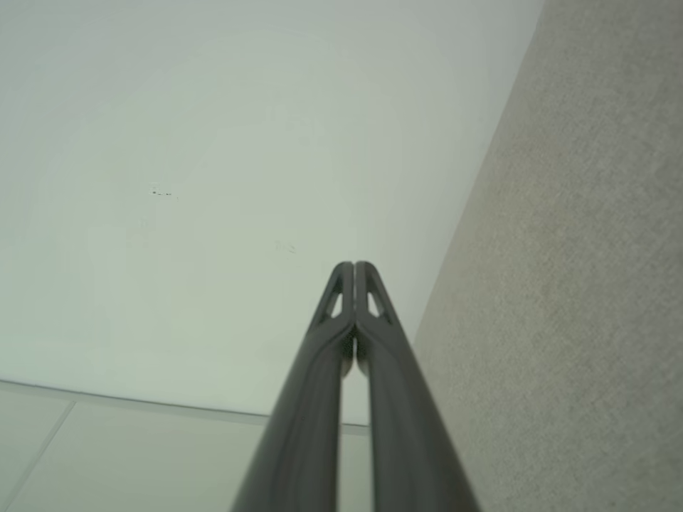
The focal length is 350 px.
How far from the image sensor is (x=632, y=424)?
0.152 m

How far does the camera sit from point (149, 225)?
27.99 inches

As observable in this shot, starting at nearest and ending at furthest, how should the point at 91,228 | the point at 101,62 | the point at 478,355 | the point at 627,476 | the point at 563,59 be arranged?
the point at 627,476 < the point at 563,59 < the point at 478,355 < the point at 101,62 < the point at 91,228

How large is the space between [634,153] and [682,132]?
0.025 m

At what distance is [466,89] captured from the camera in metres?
0.524

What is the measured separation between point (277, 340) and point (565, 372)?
757 mm

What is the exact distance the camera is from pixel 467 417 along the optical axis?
0.315 m

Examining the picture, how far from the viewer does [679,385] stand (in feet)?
0.437

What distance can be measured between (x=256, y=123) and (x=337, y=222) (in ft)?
0.745

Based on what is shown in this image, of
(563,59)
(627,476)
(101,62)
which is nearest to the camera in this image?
(627,476)

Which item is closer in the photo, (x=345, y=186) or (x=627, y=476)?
(x=627, y=476)

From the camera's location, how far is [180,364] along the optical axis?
0.936 meters

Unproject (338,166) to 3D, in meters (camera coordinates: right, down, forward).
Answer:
(-0.005, -0.158, 0.614)

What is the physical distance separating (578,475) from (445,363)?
0.709 feet

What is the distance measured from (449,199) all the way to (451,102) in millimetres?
171

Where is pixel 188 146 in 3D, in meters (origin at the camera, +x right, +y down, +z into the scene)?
(-0.265, -0.192, 0.612)

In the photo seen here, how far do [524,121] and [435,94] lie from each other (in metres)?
0.282

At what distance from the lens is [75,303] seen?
850 millimetres

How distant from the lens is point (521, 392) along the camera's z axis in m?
0.236

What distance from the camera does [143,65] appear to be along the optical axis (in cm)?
54.1

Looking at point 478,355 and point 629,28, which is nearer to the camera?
point 629,28

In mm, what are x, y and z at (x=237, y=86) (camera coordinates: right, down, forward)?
(-164, -268, 550)

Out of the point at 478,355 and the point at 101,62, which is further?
the point at 101,62
